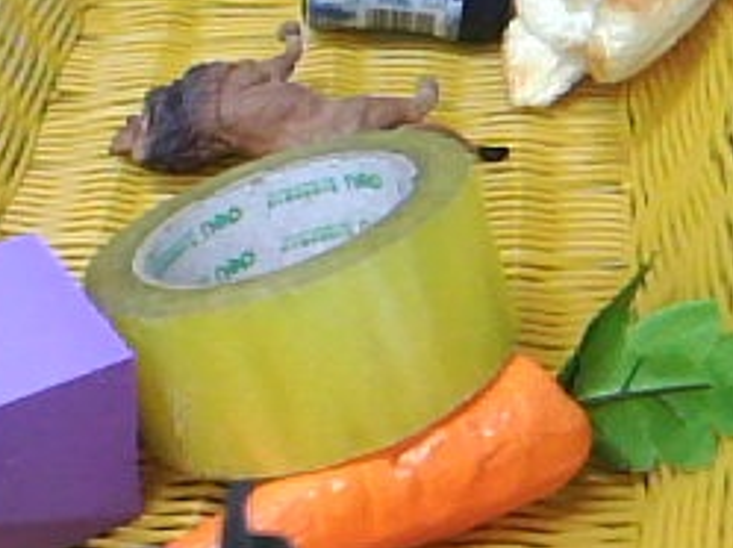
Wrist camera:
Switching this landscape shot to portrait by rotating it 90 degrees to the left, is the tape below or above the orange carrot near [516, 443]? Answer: below
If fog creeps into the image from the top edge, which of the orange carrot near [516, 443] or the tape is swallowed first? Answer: the tape
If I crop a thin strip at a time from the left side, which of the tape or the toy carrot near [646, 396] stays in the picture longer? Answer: the toy carrot
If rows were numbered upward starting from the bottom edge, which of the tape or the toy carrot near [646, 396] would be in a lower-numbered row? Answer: the toy carrot
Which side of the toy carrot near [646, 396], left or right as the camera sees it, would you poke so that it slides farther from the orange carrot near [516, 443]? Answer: left
